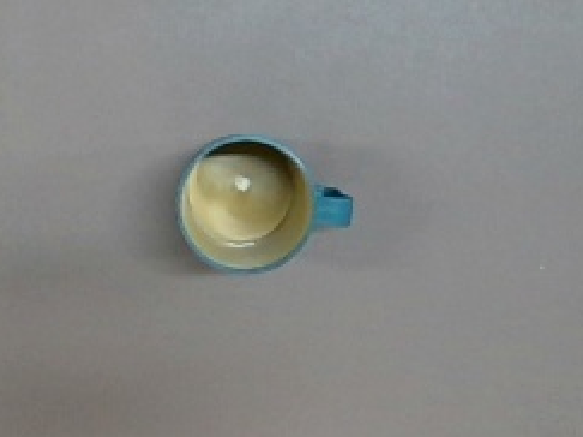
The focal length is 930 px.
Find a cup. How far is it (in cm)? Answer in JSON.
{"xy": [253, 205], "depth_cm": 63.6}
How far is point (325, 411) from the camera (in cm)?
66.7
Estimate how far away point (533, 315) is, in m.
0.65
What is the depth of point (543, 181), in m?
0.63
